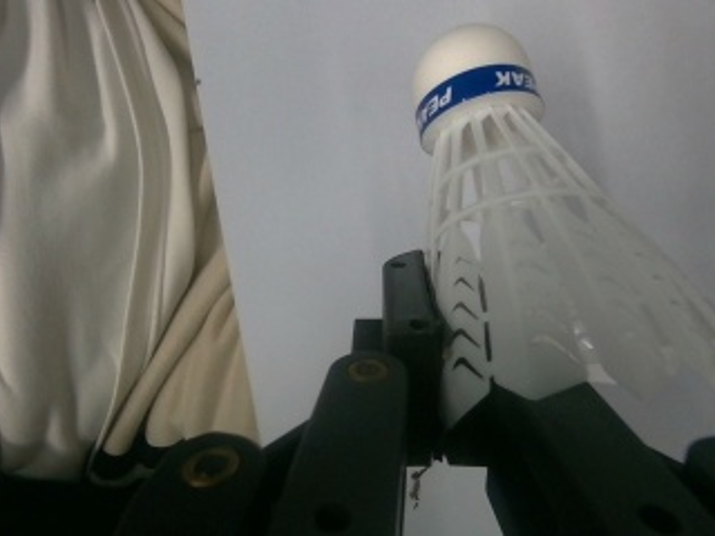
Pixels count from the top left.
Operator: Let me know the depth of pixel (65, 264). Answer in centimeters. Answer in a sentence.
Robot: Measured from the camera, pixel (65, 264) is 23.4cm away.
Operator: How much distance separates the camera from pixel (173, 322)? Answer in centimeters. Answer in a sentence.
Robot: Measured from the camera, pixel (173, 322) is 27.0cm away.
Operator: I'd like the distance from the camera to pixel (590, 278). Answer in centimeters. Answer in a sentence.
Robot: From where the picture was taken, pixel (590, 278) is about 6.3cm away.
Operator: Please report the distance between the lens and pixel (617, 286). Answer in centimeters. Answer in a sentence.
Robot: Pixel (617, 286) lies at roughly 6.2cm from the camera.
Operator: Say which is more distant from the camera: pixel (660, 34) or pixel (68, 68). Answer in a sentence.
Robot: Between pixel (660, 34) and pixel (68, 68), the more distant from the lens is pixel (68, 68).
Operator: please estimate depth for pixel (340, 231)
Answer in centimeters. Answer in a sentence.
Robot: Pixel (340, 231) appears at a camera distance of 18.5cm.
